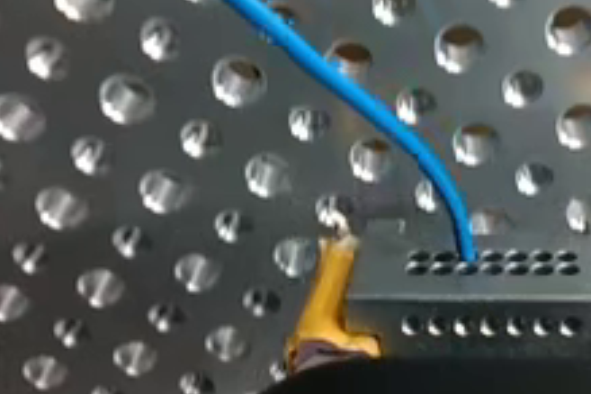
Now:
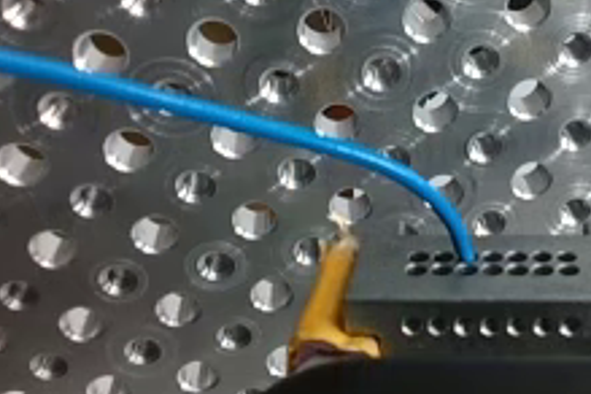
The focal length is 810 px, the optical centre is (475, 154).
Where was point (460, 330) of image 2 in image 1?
moved
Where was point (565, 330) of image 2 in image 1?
moved
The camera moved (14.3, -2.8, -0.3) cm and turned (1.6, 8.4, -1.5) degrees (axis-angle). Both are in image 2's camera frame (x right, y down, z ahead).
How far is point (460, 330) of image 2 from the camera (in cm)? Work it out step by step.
Match in image 1: it moved, so can't triangulate
Estimated depth ≈ 11.5 cm
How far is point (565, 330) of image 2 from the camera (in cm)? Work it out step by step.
Match in image 1: it moved, so can't triangulate
Estimated depth ≈ 11.4 cm
